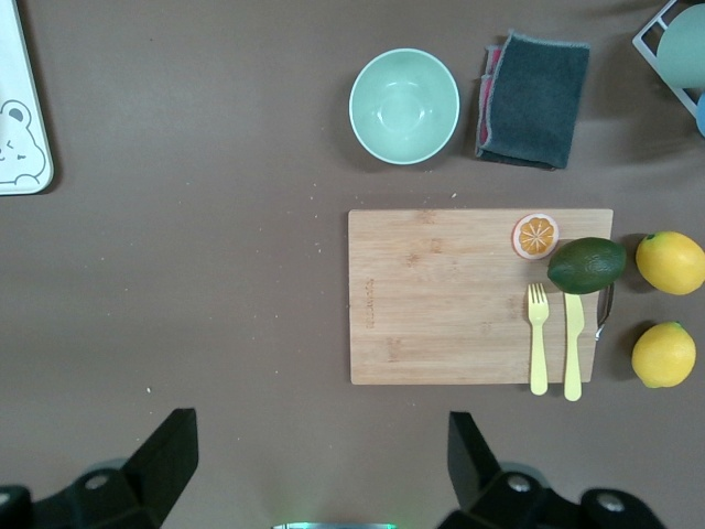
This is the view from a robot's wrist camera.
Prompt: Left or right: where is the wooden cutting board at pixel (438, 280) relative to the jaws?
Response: right

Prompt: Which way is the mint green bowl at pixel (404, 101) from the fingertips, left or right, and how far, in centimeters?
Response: 7.2 cm right

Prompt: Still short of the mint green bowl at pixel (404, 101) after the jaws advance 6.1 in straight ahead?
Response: yes

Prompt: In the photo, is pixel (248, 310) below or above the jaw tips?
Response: above

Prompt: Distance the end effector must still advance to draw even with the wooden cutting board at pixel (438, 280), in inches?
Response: 15.2 in

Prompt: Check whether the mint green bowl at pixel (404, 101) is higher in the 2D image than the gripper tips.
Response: yes

